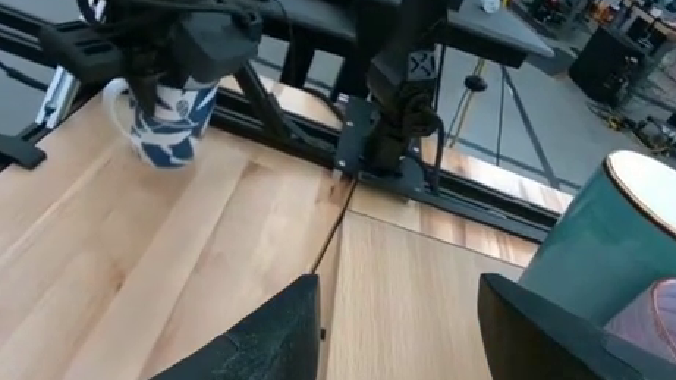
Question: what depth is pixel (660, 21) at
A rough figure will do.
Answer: 147 in

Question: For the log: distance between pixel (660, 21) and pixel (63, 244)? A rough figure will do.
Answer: 180 in

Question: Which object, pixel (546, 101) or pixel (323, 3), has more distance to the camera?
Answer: pixel (546, 101)

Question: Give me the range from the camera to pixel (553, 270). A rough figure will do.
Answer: 11 in

